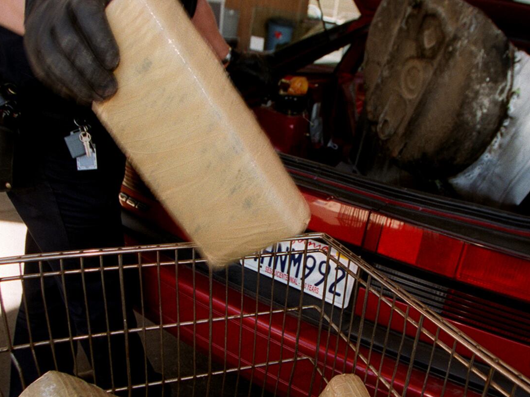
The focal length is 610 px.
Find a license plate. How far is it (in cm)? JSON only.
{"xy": [308, 269], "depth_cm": 141.0}
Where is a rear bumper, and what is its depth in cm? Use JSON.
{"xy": [431, 395], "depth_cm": 130.2}
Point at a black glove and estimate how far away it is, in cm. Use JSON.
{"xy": [71, 40], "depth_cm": 88.5}
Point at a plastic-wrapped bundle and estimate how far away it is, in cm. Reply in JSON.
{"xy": [195, 131], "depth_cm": 90.4}
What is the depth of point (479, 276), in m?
1.28
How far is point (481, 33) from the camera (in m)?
1.52
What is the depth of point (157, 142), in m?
0.92
